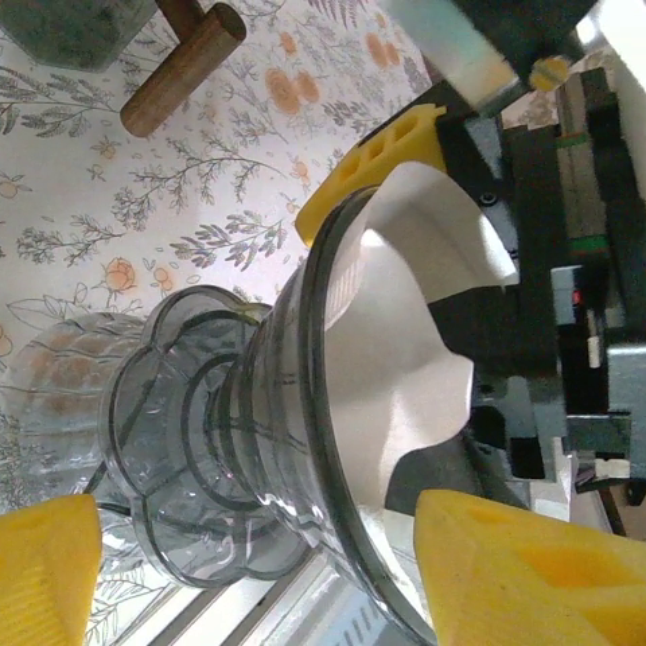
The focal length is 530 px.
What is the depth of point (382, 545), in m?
0.091
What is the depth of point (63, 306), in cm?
24.5
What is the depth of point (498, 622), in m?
0.064
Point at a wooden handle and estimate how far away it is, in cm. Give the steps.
Location: (221, 32)
Edge pixels: (167, 57), (196, 86)
Size in the image = sqrt((196 - 167)**2 + (86 - 57)**2) = 41 px
Physical size ~ 1.9 cm
Depth = focal length * physical size / size in the image = 530 * 1.9 / 41 = 24.6 cm
